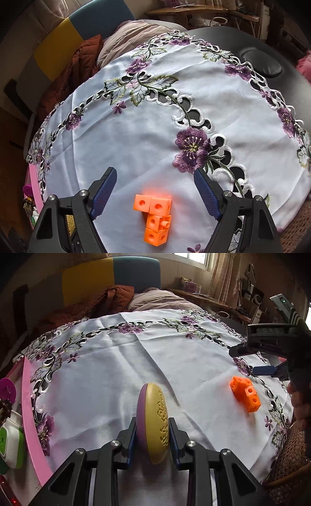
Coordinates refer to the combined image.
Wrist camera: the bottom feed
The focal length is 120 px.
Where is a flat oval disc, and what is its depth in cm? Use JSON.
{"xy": [155, 424], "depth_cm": 8.9}
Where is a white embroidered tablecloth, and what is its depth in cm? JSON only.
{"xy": [120, 377], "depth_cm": 16.8}
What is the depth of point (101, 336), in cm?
23.5
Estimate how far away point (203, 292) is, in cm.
103.9
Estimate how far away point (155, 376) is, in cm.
17.5
